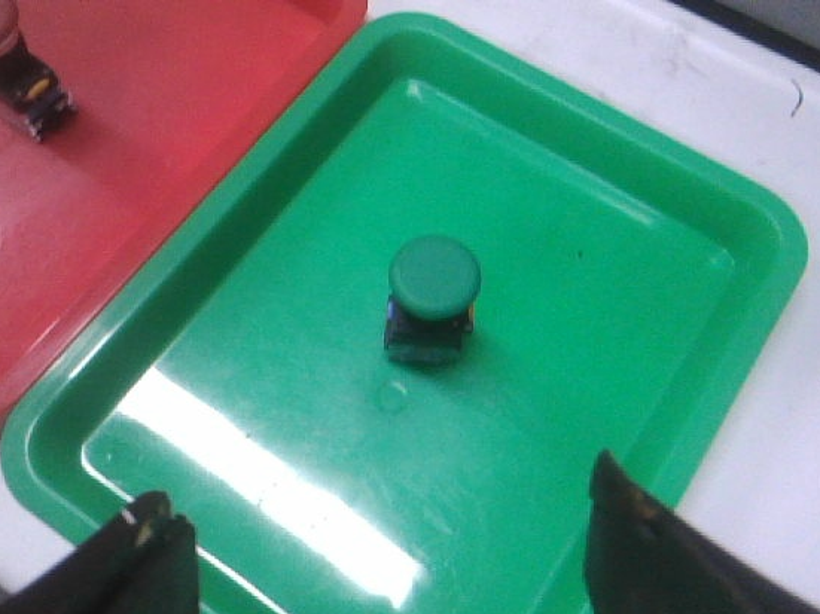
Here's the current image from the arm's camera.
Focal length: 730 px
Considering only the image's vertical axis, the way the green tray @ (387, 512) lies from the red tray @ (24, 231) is down.
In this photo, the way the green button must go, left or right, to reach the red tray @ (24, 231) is left.
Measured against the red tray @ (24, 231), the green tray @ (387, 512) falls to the right in the image.
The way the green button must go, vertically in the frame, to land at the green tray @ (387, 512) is down.
